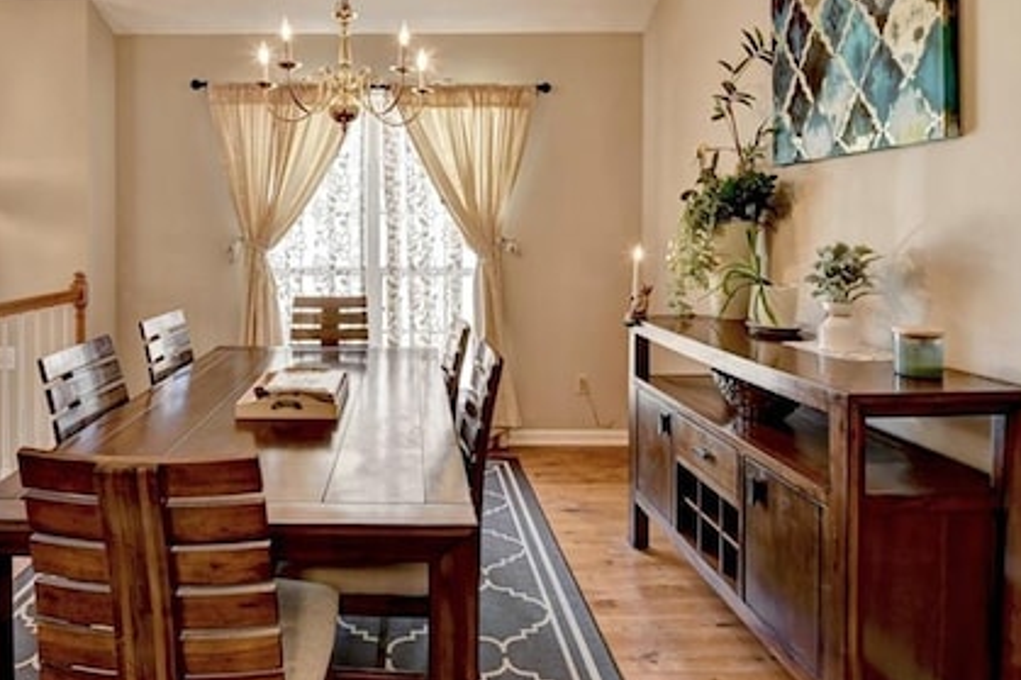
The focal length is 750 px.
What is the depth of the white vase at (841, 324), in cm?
225.6
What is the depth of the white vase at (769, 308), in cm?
282.2
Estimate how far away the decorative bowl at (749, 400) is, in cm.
252.1
